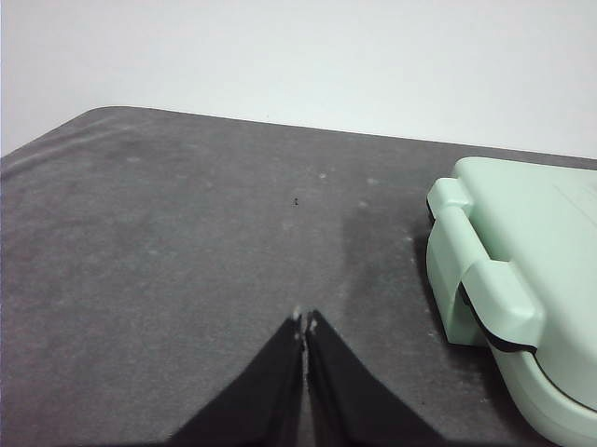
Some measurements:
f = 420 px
The griddle cover located at (505, 270) lies at roughly 25 centimetres from the camera.
Relative to the camera, point (377, 112) sits at a depth of 69 centimetres.
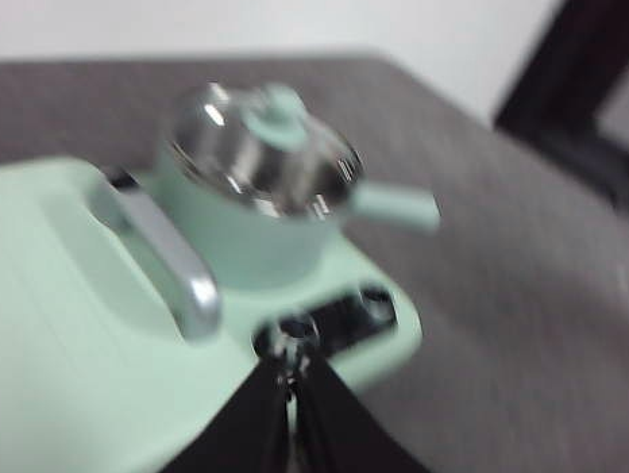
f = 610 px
The small steamer located at (255, 210) lies at roughly 40 centimetres from the camera.
Relative to the camera, point (415, 210) sits at a depth of 52 centimetres.
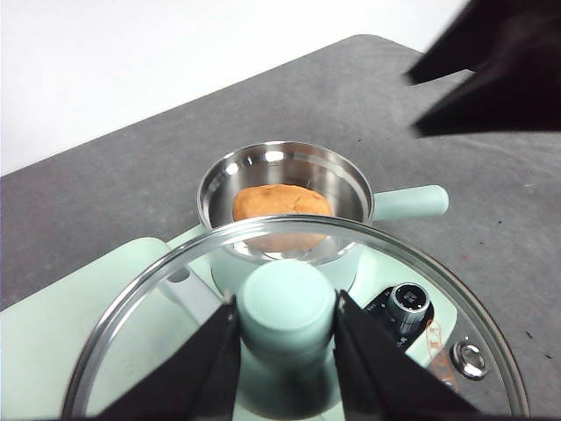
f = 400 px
The potato located at (281, 202) lies at roughly 35 centimetres from the camera.
Relative to the camera, point (543, 135) sits at a depth of 68 centimetres.
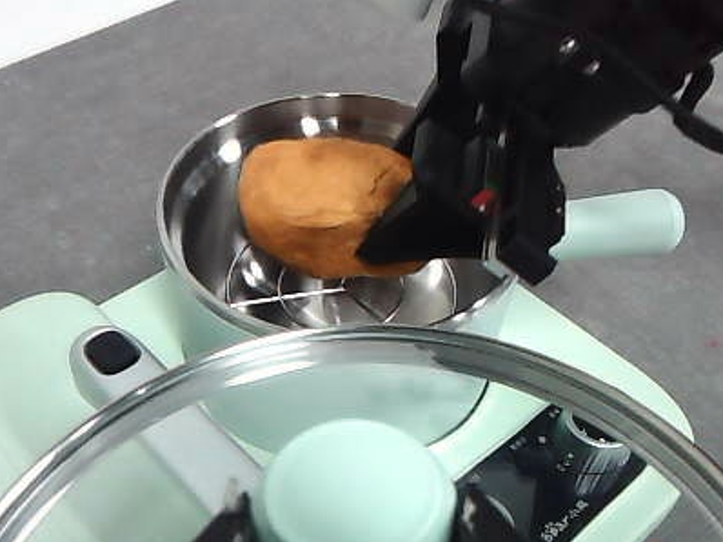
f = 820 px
The potato located at (313, 206) lies at roughly 34 centimetres from the camera.
Relative to the camera, point (491, 10) sits at a depth of 29 centimetres.
